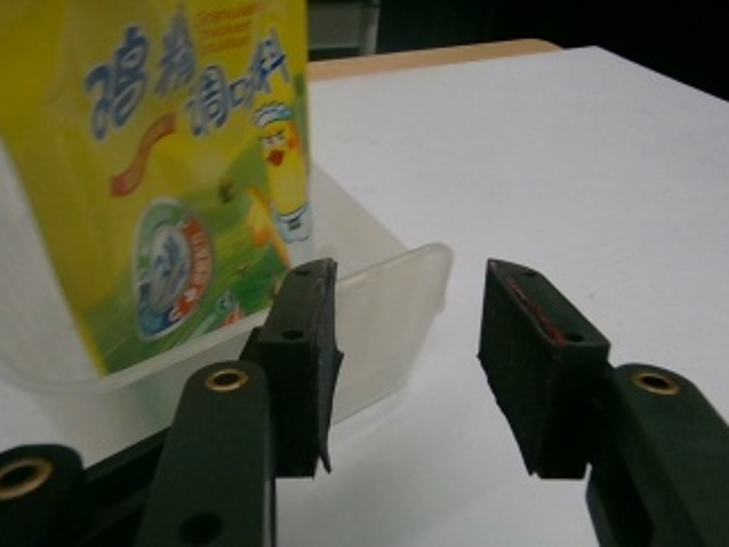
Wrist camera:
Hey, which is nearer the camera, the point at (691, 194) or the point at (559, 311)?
point at (559, 311)

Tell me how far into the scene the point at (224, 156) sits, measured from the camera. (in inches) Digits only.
6.0

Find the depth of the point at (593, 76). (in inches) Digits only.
21.6

